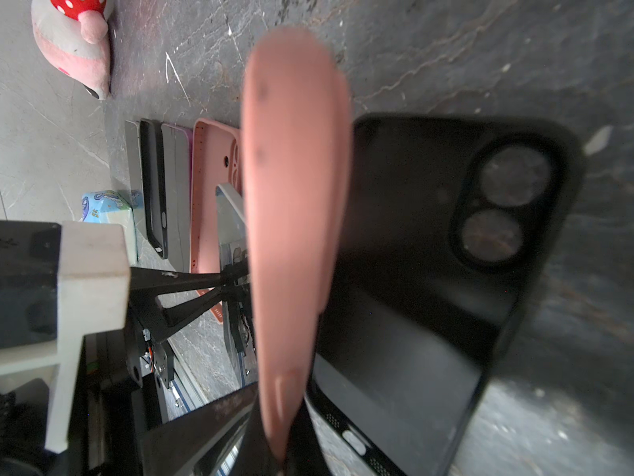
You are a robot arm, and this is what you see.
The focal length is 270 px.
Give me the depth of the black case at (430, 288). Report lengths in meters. 0.111 m.
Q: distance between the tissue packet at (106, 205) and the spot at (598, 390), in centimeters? 53.8 cm.
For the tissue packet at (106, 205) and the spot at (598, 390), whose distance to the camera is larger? The tissue packet at (106, 205).
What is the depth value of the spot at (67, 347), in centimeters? 8.2 cm.
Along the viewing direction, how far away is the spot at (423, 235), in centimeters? 11.0 cm.
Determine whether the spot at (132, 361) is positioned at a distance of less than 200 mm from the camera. Yes.
